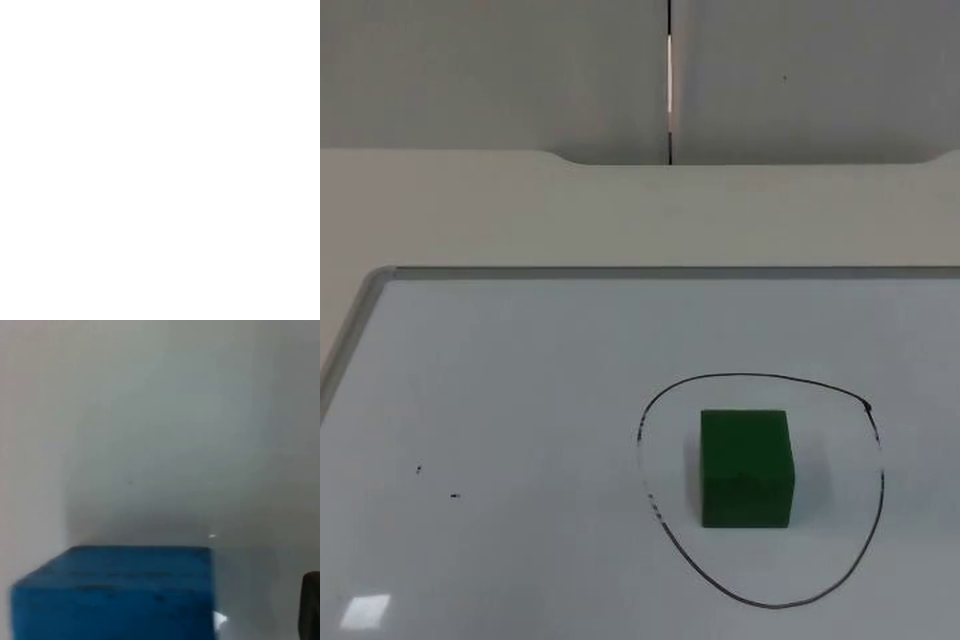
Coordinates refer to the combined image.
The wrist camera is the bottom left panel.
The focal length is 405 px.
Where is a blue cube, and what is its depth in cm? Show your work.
Pixel: (116, 594)
Endpoints: (10, 593), (213, 593)
Apparent span = 213 - 10 = 203 px
Physical span: about 4.9 cm
Depth = focal length * physical span / apparent span = 405 * 4.9 / 203 = 9.8 cm
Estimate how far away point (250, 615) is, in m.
0.14
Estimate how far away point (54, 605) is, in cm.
9.9
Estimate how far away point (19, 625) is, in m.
0.10
